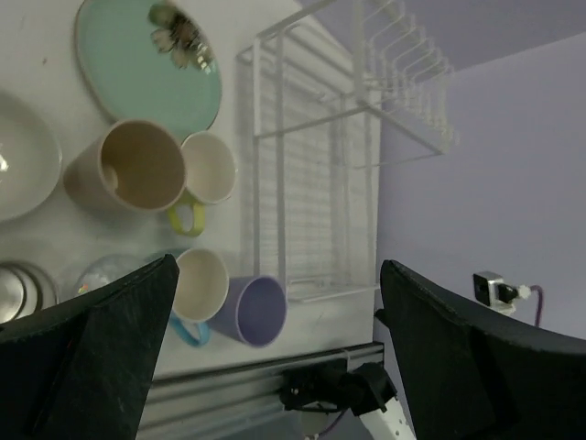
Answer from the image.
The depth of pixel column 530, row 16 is 0.726 m.
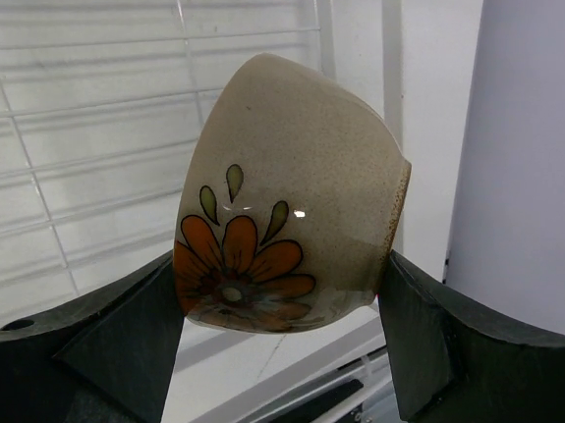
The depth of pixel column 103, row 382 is 0.084 m.
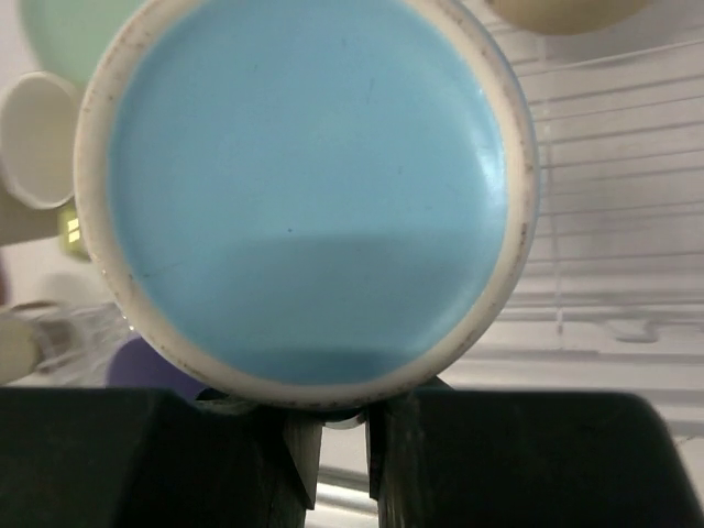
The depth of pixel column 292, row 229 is 0.072 m.
